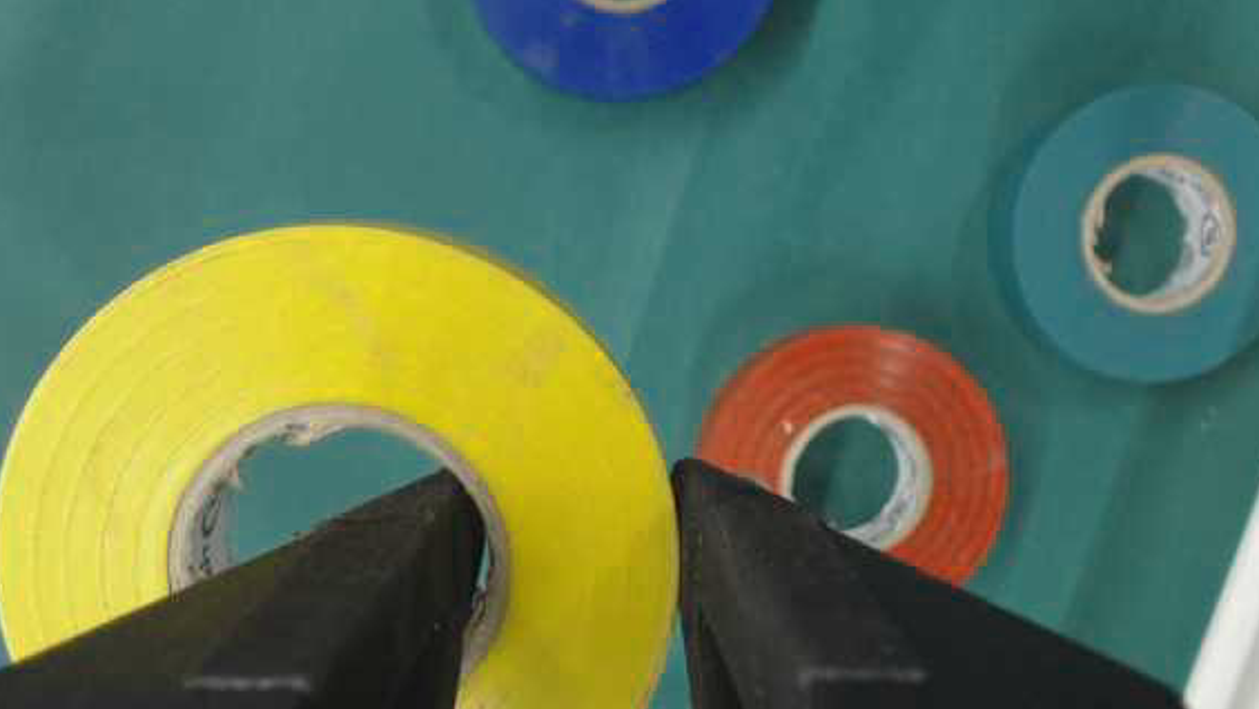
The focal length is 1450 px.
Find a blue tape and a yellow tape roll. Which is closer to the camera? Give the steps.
Blue tape: at (1113, 340), depth ≈ 33.6 cm
Yellow tape roll: at (306, 333), depth ≈ 13.6 cm
Compare the depths: 13.6 < 33.6
Closer: yellow tape roll
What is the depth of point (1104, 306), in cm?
33.5
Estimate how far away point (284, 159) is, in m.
0.335
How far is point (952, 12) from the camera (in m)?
0.339
